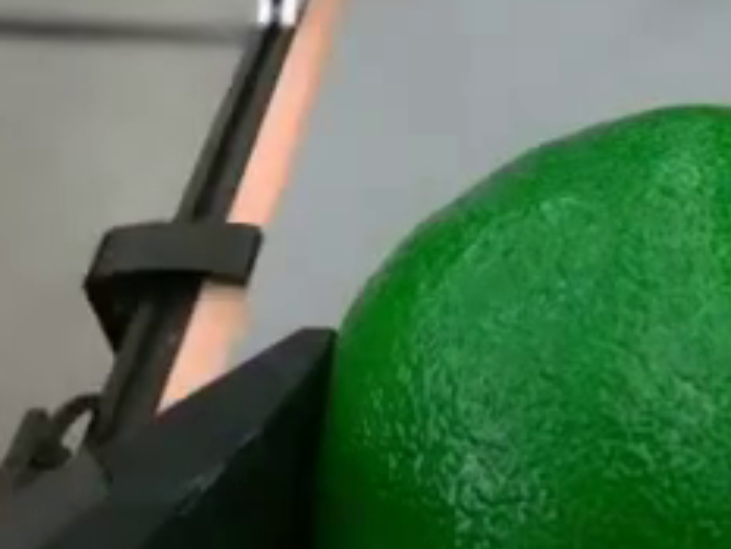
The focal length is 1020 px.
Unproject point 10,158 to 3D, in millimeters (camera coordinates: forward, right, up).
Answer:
(1674, -546, 186)

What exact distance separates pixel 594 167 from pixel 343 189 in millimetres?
306

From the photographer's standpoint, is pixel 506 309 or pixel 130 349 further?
pixel 130 349

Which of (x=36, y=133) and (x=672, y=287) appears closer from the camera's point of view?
(x=672, y=287)

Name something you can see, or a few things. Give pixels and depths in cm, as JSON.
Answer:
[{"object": "green fruit", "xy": [625, 450], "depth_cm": 7.7}]

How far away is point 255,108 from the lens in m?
0.438

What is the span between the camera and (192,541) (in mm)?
74

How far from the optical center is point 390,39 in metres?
0.457

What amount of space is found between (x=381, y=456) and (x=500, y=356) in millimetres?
13

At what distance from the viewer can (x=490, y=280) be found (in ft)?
0.280

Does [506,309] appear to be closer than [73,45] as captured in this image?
Yes

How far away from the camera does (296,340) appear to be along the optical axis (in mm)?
103

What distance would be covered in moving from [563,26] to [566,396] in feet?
1.313

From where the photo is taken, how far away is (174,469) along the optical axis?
7.6 centimetres

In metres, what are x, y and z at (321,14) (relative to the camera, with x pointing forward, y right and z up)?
(0.478, -0.020, 0.123)

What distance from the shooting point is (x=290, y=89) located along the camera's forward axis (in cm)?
44.2

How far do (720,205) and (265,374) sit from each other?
43 millimetres

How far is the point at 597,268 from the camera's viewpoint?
8.2 centimetres
